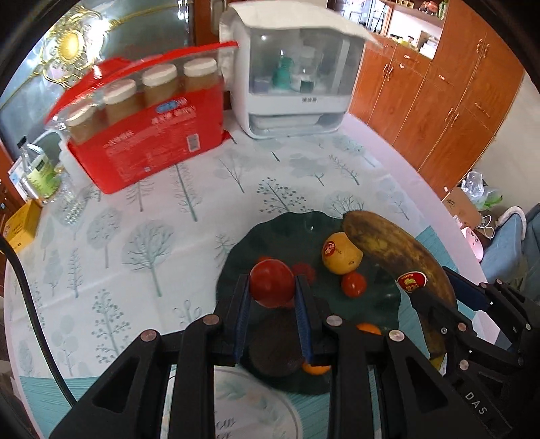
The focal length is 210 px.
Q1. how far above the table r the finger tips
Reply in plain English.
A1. The drop is 5.3 inches.

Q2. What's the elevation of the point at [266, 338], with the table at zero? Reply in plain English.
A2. It's 2.3 inches up.

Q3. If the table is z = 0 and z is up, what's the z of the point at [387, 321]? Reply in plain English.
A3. It's 0.9 inches up.

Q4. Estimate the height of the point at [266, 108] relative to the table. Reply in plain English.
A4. It's 3.4 inches up.

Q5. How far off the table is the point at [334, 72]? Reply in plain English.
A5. It's 6.3 inches up.

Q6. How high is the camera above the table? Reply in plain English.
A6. It's 10.4 inches up.

